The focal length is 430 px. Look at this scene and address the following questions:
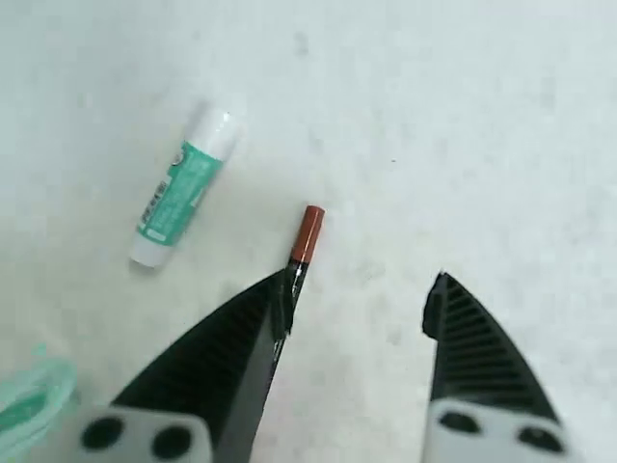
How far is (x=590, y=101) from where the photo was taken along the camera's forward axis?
207mm

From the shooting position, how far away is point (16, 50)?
261mm

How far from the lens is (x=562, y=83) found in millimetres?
209

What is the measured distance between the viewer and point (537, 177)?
20.9cm

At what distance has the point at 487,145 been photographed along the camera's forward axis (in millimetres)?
214

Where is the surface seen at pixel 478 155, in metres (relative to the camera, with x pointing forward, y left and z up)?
(0.214, -0.080, 0.037)

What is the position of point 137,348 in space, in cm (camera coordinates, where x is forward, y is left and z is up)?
(23.1, 9.5, -6.2)

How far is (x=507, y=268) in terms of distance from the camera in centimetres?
21.0

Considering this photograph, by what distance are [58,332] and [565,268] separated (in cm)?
26.3

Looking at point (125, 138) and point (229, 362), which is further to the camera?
point (125, 138)

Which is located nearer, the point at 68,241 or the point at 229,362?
the point at 229,362

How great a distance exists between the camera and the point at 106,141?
0.803 feet

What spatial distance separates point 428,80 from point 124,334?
0.675 feet

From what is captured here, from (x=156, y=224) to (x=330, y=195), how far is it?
0.286 feet

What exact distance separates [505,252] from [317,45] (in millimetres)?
140

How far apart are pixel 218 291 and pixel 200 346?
0.130 meters

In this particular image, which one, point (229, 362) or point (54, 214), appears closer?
point (229, 362)

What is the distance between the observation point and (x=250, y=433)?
10.1 centimetres

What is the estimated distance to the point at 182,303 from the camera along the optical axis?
9.06 inches

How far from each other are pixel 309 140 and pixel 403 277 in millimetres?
86

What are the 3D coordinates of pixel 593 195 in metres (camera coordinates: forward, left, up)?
(0.204, -0.130, 0.017)
